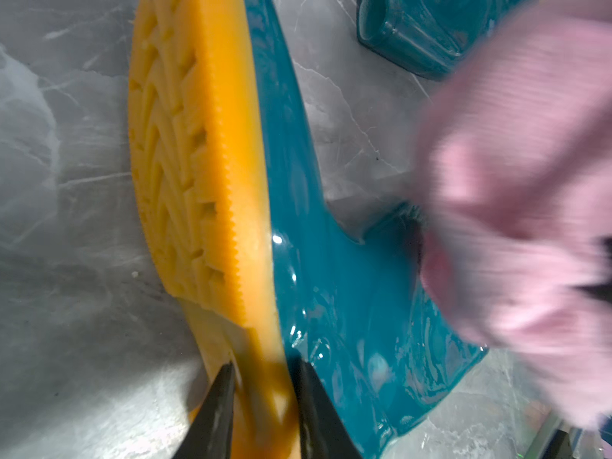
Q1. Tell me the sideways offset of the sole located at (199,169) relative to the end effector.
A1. 1.9 centimetres left.

